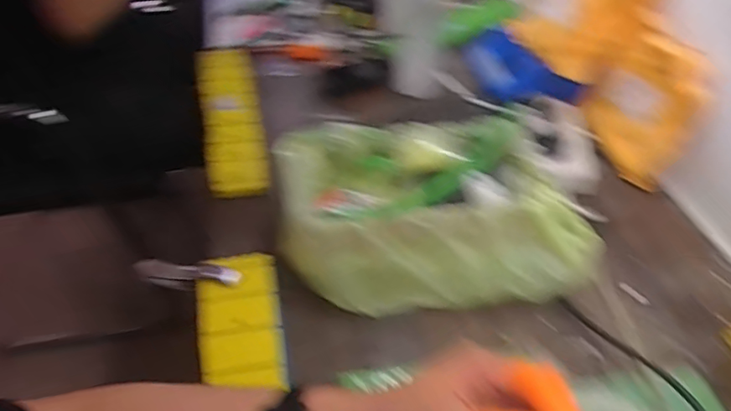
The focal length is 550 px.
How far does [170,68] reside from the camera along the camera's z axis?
102.9 cm

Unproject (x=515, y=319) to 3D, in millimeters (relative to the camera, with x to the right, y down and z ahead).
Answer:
(151, 114, 556)

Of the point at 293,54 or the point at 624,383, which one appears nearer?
the point at 624,383

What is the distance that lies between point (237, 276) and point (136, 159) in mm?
602

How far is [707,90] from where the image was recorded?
65.4 centimetres

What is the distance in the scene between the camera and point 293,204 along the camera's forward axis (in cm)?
54.8

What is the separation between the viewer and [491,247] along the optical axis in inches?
21.53

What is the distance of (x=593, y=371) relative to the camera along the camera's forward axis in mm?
531

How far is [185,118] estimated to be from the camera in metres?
1.07

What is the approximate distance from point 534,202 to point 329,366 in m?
0.25

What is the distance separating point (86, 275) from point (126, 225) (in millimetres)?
164

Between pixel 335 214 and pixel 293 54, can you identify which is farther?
pixel 293 54

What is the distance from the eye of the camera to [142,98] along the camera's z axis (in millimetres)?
1024

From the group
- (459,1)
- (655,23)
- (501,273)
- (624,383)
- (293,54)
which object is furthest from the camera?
(459,1)

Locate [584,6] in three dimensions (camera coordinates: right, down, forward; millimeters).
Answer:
(304, -276, 766)

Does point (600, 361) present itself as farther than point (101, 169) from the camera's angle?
No

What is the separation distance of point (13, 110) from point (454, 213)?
30.81 inches

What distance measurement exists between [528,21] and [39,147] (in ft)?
2.77

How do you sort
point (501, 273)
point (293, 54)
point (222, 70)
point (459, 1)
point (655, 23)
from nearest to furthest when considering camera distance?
point (501, 273) → point (655, 23) → point (222, 70) → point (293, 54) → point (459, 1)

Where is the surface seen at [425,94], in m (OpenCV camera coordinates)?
(0.095, -0.176, 0.873)

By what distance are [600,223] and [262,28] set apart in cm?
71.4

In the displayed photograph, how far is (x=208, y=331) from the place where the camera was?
1.681ft

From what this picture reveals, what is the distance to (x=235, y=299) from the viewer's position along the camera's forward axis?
53.9cm
